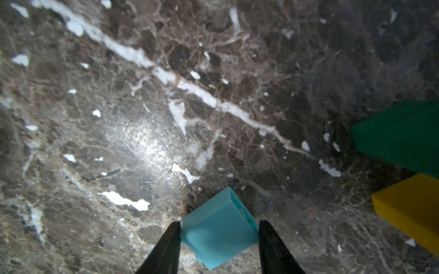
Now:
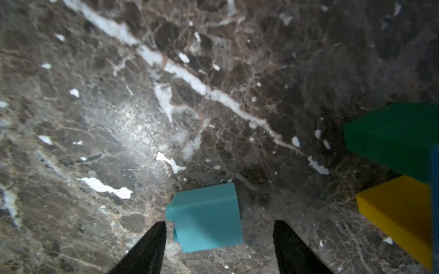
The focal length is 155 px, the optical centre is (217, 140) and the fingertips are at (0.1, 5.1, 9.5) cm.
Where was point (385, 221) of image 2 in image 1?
[404, 221]
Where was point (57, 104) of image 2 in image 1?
[81, 124]
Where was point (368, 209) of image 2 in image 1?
[385, 209]
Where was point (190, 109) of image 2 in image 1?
[202, 121]
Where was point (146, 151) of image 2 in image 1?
[162, 163]
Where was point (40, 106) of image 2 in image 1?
[66, 127]
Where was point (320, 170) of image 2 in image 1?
[332, 173]
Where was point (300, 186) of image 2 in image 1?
[313, 190]
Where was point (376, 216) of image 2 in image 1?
[395, 216]
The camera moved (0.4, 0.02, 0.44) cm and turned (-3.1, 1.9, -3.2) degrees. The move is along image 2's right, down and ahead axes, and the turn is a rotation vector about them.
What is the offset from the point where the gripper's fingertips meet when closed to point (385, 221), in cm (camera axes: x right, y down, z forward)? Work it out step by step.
Same point in image 1: (404, 221)
Lens distortion: small
Without the rotation = (404, 221) rotated by (3.1, -1.9, 3.2) degrees = (383, 217)
Disparity in y = 217 - 221 = -4 px, too small to triangulate
Depth ~ 8.8 cm
Right of the camera ~ 9.6 cm
Down from the camera ~ 4.3 cm
From the fingertips = (right, down, depth) - fingertips = (9.6, 4.3, 8.8) - (0.1, 5.1, 9.5) = (9.5, -0.8, -0.7) cm
Would closing now pinch that exact spot? no
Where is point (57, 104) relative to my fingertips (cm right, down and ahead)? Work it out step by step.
Same point in image 1: (81, 124)
Lens distortion: small
Without the rotation = (81, 124) rotated by (3.1, -1.9, 3.2) degrees = (72, 107)
Disparity in x = 72 - 57 = 15 px
Pixels from centre = 72 - 217 = -145 px
Depth = (focal length * move right - pixels from centre * move ahead) / disparity = (155 * 0.4 - (-145) * 0.44) / 15 = (62 - (-63.8)) / 15 = 125.8 / 15 = 8.4 cm
Right of the camera ~ -8.7 cm
Down from the camera ~ -1.8 cm
From the fingertips = (right, down, depth) - fingertips = (-8.7, -1.8, 8.4) - (0.1, 5.1, 9.5) = (-8.8, -6.9, -1.1) cm
Would closing now pinch that exact spot? no
